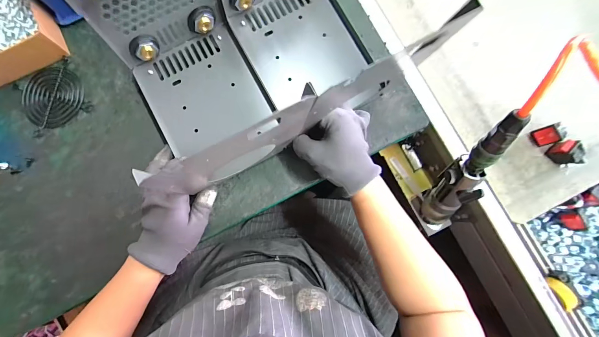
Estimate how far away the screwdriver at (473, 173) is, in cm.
37.1
